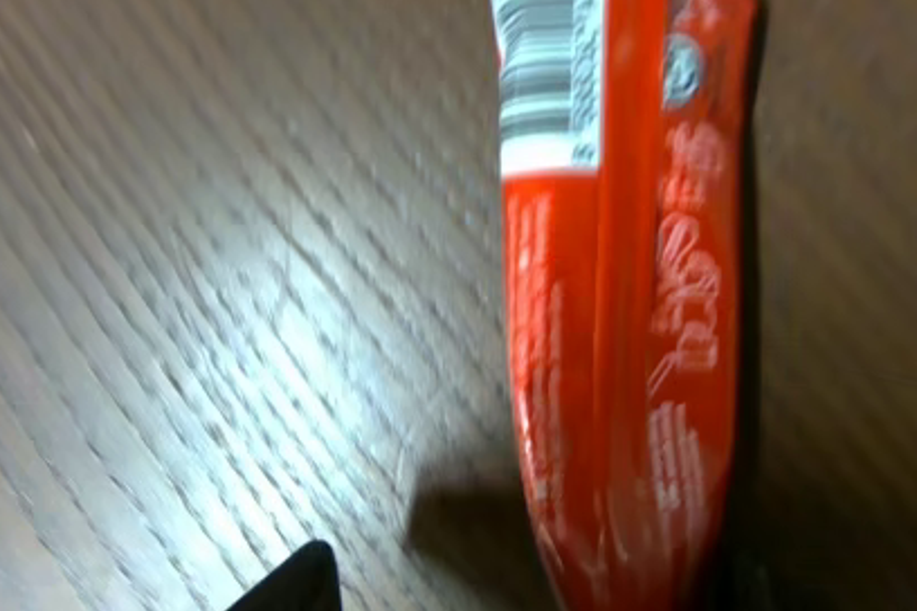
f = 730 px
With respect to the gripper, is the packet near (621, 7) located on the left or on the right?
I'd say right.
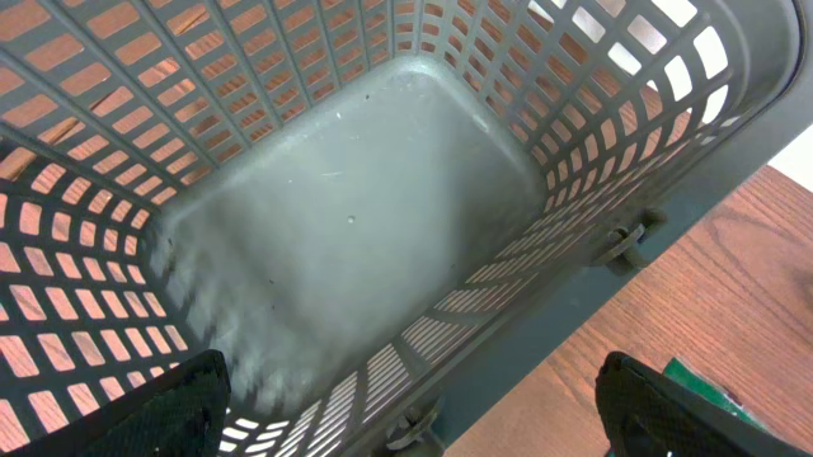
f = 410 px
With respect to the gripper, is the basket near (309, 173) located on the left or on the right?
I'd say left.
